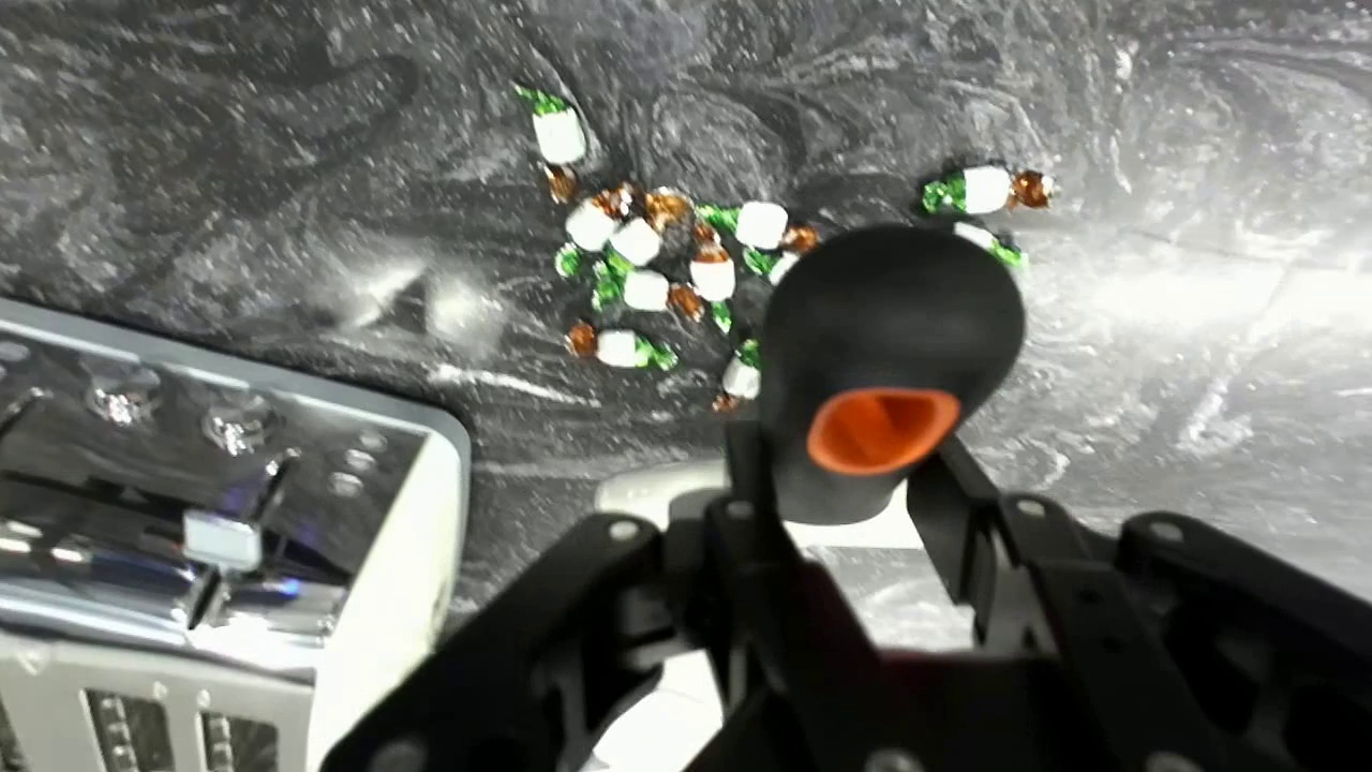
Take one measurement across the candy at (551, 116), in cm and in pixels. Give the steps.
True size ≈ 3.3 cm
Edges: (541, 91), (570, 162)
Size in the image = √((570 - 541)² + (162 - 91)²) = 77 px
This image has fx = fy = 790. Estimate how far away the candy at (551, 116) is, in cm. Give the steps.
Distance from the camera = focal length × true size / size in the image = 790 × 3.3 / 77 = 33.9 cm
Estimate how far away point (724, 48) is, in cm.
34.1
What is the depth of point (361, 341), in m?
0.444
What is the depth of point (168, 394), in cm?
41.7
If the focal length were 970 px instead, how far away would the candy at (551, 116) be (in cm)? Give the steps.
Distance from the camera = focal length × true size / size in the image = 970 × 3.3 / 77 = 41.6 cm
